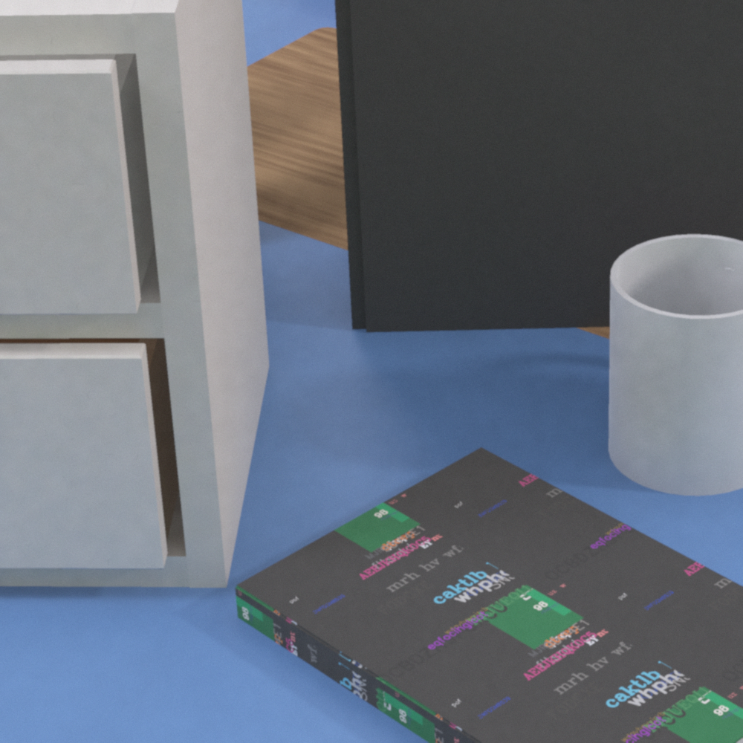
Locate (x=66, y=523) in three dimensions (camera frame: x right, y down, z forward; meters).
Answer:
(-0.136, 0.068, 1.082)

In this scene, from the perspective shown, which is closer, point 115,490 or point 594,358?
point 115,490

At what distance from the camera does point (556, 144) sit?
4.066ft

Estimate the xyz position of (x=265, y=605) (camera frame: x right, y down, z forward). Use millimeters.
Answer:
(-47, 103, 1069)

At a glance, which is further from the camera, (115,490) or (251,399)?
(251,399)

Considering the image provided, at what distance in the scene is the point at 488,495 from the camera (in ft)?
3.72

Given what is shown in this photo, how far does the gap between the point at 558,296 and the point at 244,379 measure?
0.660ft

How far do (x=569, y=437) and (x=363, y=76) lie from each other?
0.21 m

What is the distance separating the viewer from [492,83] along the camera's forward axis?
1.22m

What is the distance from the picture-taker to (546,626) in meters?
1.04

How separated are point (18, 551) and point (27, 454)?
5.3 centimetres

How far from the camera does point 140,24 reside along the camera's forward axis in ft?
3.17

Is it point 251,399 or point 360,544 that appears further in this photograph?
point 251,399

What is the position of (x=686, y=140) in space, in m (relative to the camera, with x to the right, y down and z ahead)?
(0.161, -0.118, 1.236)

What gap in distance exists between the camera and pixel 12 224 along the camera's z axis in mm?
1004

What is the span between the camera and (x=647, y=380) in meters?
1.13

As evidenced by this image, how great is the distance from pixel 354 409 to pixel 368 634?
211 millimetres

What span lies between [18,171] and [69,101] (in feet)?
0.13

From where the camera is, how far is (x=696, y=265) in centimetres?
118.0

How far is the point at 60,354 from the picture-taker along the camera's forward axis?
3.405 feet

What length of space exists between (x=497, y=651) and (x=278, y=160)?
20.70 inches
